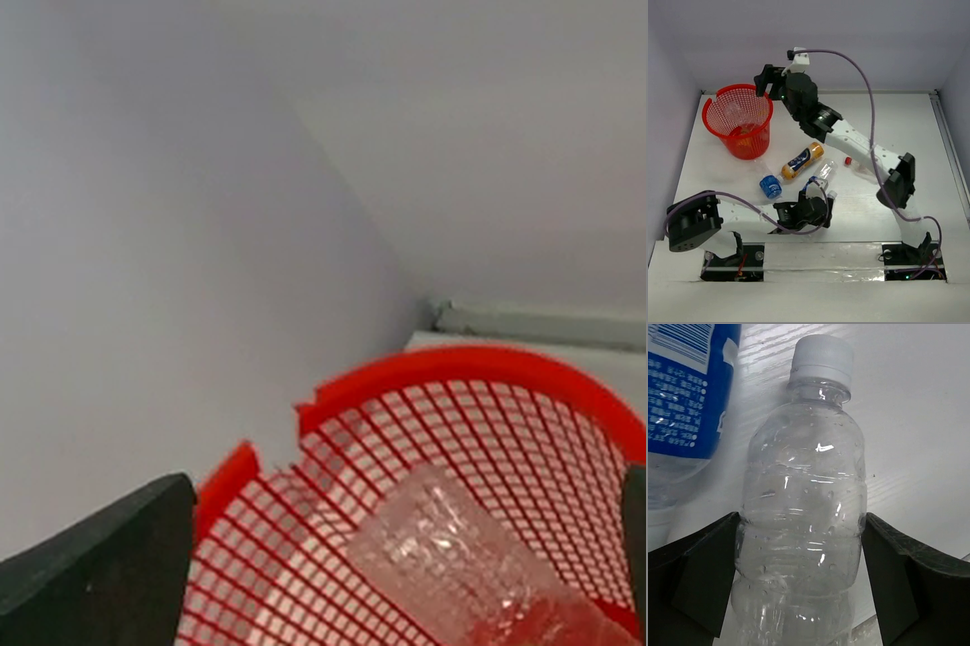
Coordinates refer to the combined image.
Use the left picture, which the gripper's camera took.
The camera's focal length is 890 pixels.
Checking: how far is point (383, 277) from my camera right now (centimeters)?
Approximately 78.0 centimeters.
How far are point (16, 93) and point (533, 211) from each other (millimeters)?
Approximately 339 millimeters.
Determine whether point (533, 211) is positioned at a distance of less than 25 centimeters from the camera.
Nope.
